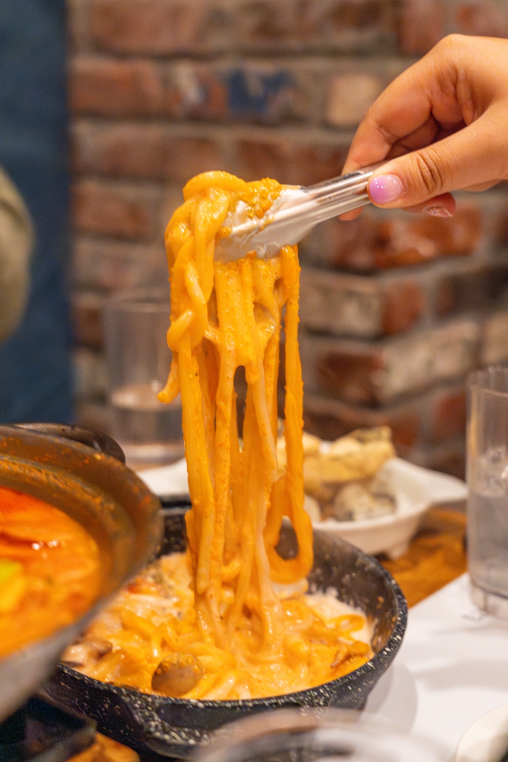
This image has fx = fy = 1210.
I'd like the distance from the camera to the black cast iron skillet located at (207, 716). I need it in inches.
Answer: 22 inches
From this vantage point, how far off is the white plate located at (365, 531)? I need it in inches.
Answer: 31 inches
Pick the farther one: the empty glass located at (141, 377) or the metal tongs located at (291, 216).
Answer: the empty glass
